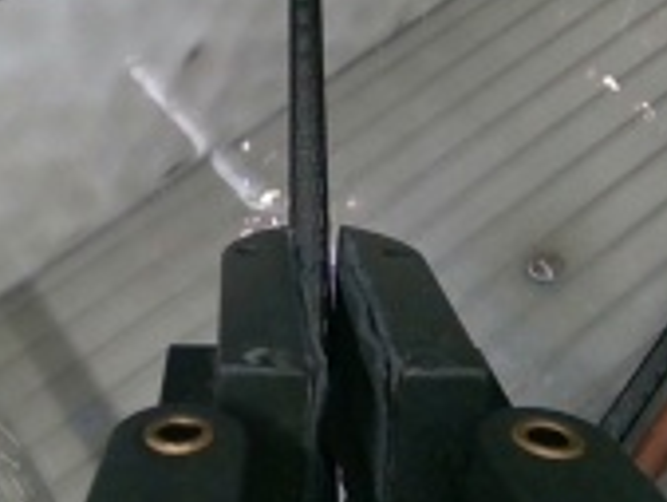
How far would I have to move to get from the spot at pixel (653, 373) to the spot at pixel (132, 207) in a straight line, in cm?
About 12.1 centimeters.
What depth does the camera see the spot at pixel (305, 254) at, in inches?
About 3.8 inches.
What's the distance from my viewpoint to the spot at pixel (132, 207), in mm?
About 207 millimeters.
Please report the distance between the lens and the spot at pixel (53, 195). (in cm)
About 18.7 centimeters.
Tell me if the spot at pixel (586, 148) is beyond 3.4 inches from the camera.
Yes.
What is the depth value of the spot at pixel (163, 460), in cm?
About 6.5 centimeters.
